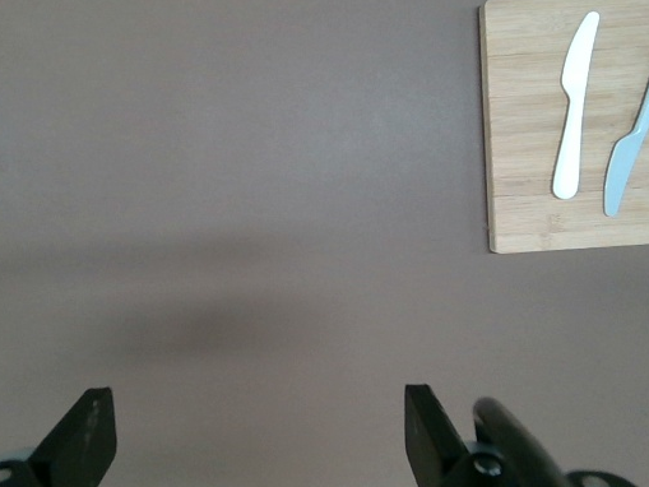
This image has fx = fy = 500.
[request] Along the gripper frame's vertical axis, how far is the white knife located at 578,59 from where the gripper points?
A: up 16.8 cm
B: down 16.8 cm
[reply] A
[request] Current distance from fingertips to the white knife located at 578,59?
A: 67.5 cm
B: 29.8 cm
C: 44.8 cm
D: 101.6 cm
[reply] C
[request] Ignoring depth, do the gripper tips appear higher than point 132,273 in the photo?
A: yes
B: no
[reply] B
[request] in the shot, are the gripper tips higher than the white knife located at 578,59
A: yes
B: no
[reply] B
